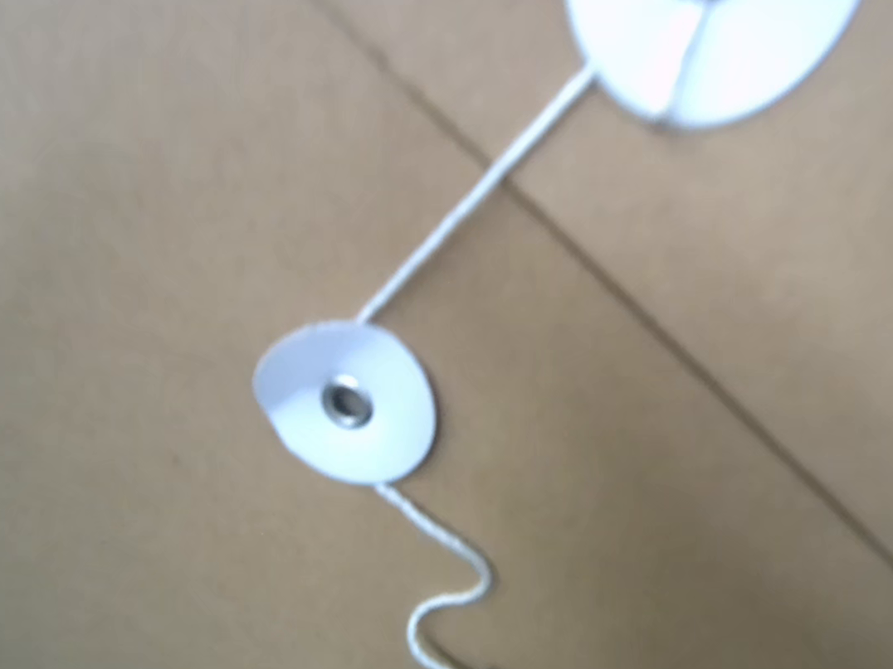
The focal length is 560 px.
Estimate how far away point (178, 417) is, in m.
0.085
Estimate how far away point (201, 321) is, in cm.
7.7
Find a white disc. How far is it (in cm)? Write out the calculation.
Location: (342, 387)
Opposite edges: (305, 327), (397, 479)
Size in the image = sqrt((397 - 305)**2 + (479 - 327)**2) = 178 px
True size ~ 2.2 cm
Depth = focal length * true size / size in the image = 560 * 2.2 / 178 = 6.9 cm
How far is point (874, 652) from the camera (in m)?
0.068
